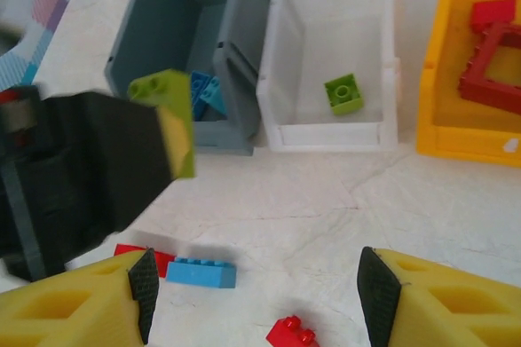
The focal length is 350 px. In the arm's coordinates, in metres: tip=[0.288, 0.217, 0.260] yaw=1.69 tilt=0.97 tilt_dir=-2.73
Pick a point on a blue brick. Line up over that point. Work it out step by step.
Blue brick: at (217, 274)
Where the gripper would land: (373, 292)
Offset right in the image ≈ -0.136 m
Offset up in the image ≈ 0.018 m
Image right, in the arm's axes = (cos(yaw), sin(yaw)) = (cos(1.69), sin(1.69)) = (-0.119, 0.993)
Image up, in the arm's axes = (-sin(yaw), cos(yaw)) = (-0.993, -0.119)
Move = offset right × image right + offset up × image up = -0.136 × (-0.119, 0.993) + 0.018 × (-0.993, -0.119) = (-0.002, -0.137) m
Goal = tip + move = (0.288, 0.217) + (-0.002, -0.137) = (0.286, 0.080) m
Length of the move = √((-0.002)² + (-0.137)²) = 0.137 m
Lined up to begin with (within 0.02 m)? 0.137 ≥ 0.02, so no
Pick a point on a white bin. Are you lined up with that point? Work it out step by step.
White bin: at (331, 12)
Where the gripper would land: (373, 292)
Offset right in the image ≈ 0.003 m
Offset up in the image ≈ 0.290 m
Image right, in the arm's axes = (cos(yaw), sin(yaw)) = (cos(1.69), sin(1.69)) = (-0.119, 0.993)
Image up, in the arm's axes = (-sin(yaw), cos(yaw)) = (-0.993, -0.119)
Move = offset right × image right + offset up × image up = 0.003 × (-0.119, 0.993) + 0.290 × (-0.993, -0.119) = (-0.288, -0.032) m
Goal = tip + move = (0.288, 0.217) + (-0.288, -0.032) = (0.000, 0.185) m
Length of the move = √((-0.288)² + (-0.032)²) = 0.290 m
Lined up (within 0.02 m)? 0.290 ≥ 0.02, so no
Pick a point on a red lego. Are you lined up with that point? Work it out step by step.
Red lego: at (286, 327)
Where the gripper would land: (373, 292)
Offset right in the image ≈ -0.070 m
Offset up in the image ≈ -0.026 m
Image right, in the arm's axes = (cos(yaw), sin(yaw)) = (cos(1.69), sin(1.69)) = (-0.119, 0.993)
Image up, in the arm's axes = (-sin(yaw), cos(yaw)) = (-0.993, -0.119)
Move = offset right × image right + offset up × image up = -0.070 × (-0.119, 0.993) + (-0.026) × (-0.993, -0.119) = (0.034, -0.066) m
Goal = tip + move = (0.288, 0.217) + (0.034, -0.066) = (0.322, 0.151) m
Length of the move = √(0.034² + (-0.066)²) = 0.074 m
Lined up (within 0.02 m)? 0.074 ≥ 0.02, so no
